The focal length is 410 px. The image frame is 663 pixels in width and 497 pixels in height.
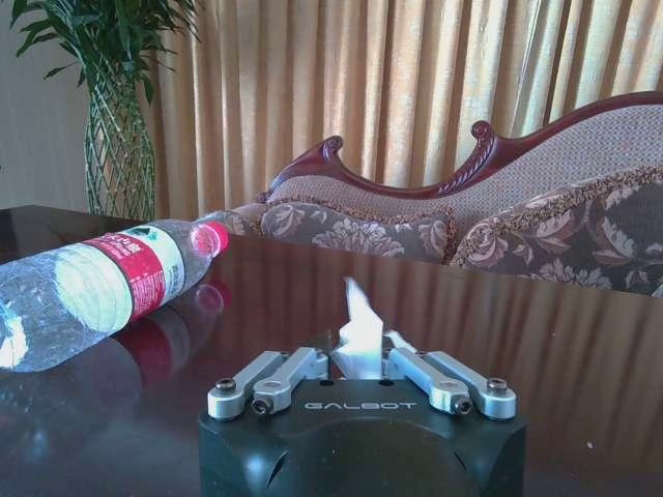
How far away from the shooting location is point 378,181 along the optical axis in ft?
7.141

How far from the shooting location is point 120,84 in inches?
69.99

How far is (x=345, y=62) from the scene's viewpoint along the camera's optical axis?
6.760 feet

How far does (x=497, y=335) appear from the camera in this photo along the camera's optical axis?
289mm

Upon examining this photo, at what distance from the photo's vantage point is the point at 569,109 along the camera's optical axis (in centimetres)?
181.0

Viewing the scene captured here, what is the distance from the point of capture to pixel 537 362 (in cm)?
25.9

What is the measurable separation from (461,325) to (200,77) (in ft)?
8.071

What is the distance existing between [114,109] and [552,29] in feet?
6.374

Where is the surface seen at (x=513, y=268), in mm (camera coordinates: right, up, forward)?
(554, -52, 1207)

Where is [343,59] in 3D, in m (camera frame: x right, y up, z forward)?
(0.080, 0.979, 2.059)

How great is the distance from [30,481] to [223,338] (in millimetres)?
126

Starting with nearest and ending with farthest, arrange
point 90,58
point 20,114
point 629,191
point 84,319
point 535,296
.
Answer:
point 84,319
point 535,296
point 629,191
point 90,58
point 20,114

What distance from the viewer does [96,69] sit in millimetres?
1731

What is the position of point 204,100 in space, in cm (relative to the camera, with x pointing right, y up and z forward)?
(-72.8, 89.1, 238.9)

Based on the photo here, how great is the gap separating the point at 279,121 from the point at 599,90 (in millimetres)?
1560

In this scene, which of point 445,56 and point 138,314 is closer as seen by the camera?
point 138,314

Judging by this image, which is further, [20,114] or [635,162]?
[20,114]

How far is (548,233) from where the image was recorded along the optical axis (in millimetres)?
1197

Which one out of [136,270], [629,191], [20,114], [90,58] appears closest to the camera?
[136,270]

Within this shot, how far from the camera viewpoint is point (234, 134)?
7.825ft

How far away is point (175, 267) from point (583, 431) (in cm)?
27.1

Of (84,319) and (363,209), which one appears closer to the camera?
(84,319)

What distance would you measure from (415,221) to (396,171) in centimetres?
77.3
